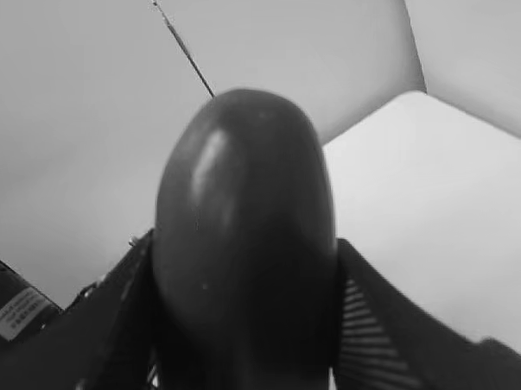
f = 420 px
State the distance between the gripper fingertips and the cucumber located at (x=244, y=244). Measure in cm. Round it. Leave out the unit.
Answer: 4
